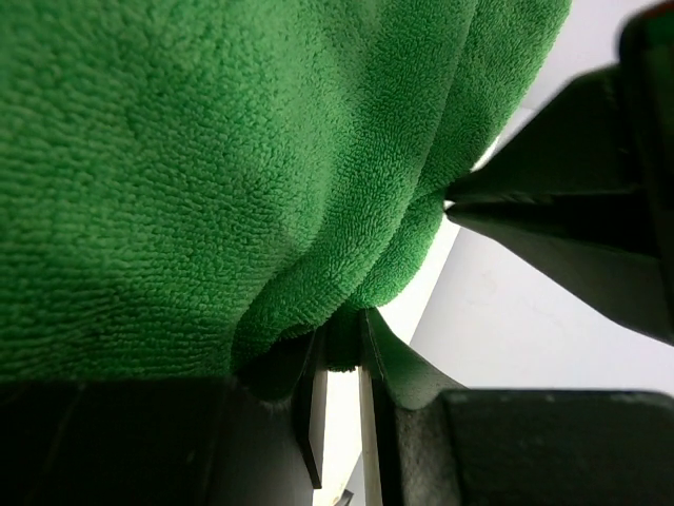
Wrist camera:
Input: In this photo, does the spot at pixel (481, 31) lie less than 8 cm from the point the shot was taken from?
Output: nope
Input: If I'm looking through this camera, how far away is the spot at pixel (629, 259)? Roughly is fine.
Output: 8 cm
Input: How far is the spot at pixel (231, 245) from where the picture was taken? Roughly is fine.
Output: 7 cm
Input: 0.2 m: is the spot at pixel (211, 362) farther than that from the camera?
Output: nope
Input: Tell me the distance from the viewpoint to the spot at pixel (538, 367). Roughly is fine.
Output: 62 cm
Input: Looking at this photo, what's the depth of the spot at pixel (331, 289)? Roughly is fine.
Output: 11 cm
